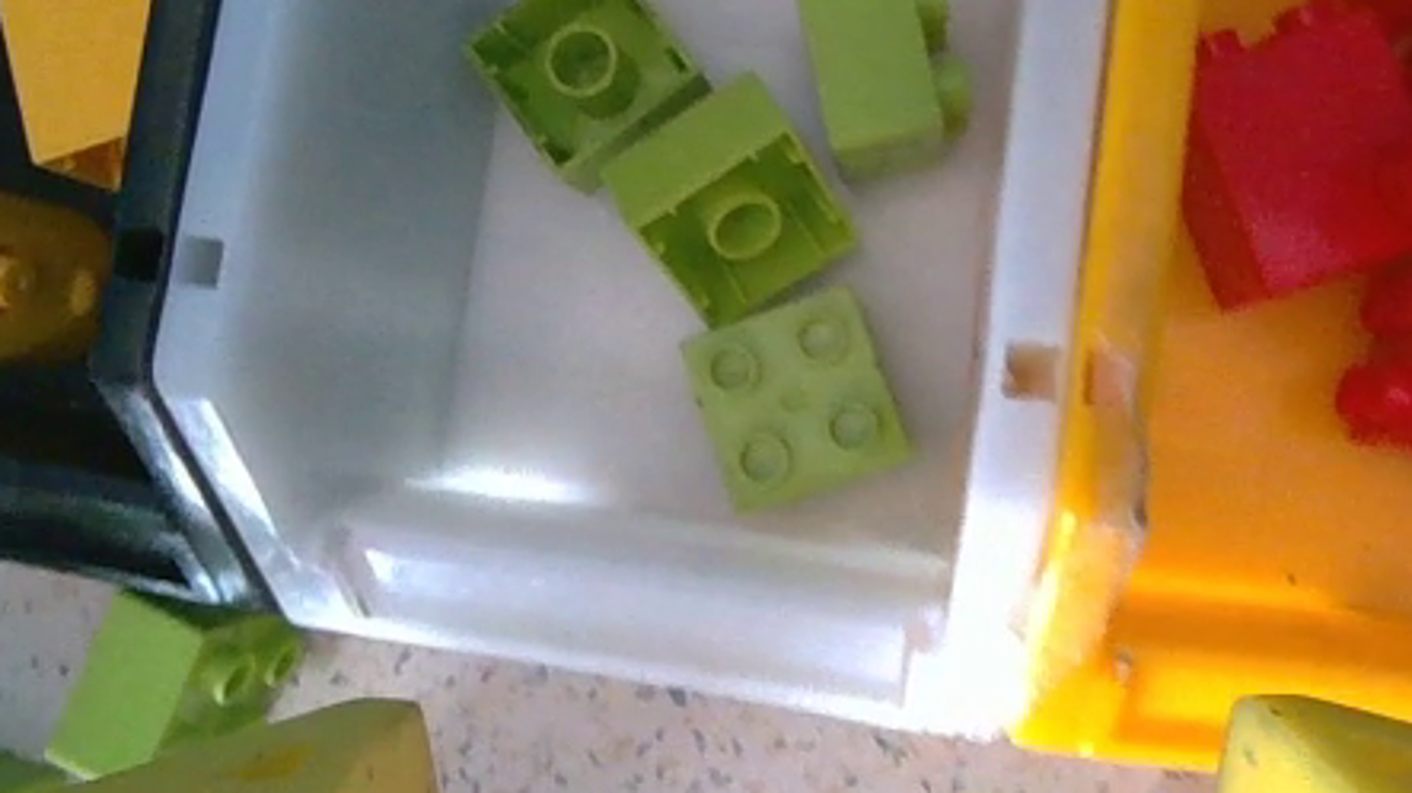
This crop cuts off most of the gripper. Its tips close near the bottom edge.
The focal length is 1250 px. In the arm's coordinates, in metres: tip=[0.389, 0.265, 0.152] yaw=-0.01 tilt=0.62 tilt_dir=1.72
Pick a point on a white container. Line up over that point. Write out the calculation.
White container: pixel (626, 590)
Going straight down, the gripper lands at: (892, 625)
Gap right in the picture ≈ -0.041 m
Gap up in the picture ≈ 0.006 m
Picture right, in the arm's axes = (cos(yaw), sin(yaw)) = (cos(-0.01), sin(-0.01)) = (1.000, -0.010)
Picture up, in the arm's axes = (-sin(yaw), cos(yaw)) = (0.010, 1.000)
Move = gap right × picture right + gap up × picture up = -0.041 × (1.000, -0.010) + 0.006 × (0.010, 1.000) = (-0.041, 0.006) m
New position = tip + move = (0.389, 0.265) + (-0.041, 0.006) = (0.348, 0.271) m
Distance to move = √((-0.041)² + 0.006²) = 0.041 m
Lined up already (within 0.02 m)? 0.041 ≥ 0.02, so no
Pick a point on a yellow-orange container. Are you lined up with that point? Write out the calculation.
Yellow-orange container: pixel (1215, 673)
Going straight down, the gripper lands at: (892, 625)
Gap right in the picture ≈ 0.046 m
Gap up in the picture ≈ -0.007 m
Picture right, in the arm's axes = (cos(yaw), sin(yaw)) = (cos(-0.01), sin(-0.01)) = (1.000, -0.010)
Picture up, in the arm's axes = (-sin(yaw), cos(yaw)) = (0.010, 1.000)
Move = gap right × picture right + gap up × picture up = 0.046 × (1.000, -0.010) + (-0.007) × (0.010, 1.000) = (0.046, -0.007) m
New position = tip + move = (0.389, 0.265) + (0.046, -0.007) = (0.435, 0.258) m
Distance to move = √(0.046² + (-0.007)²) = 0.047 m
Lined up (within 0.02 m)? 0.047 ≥ 0.02, so no
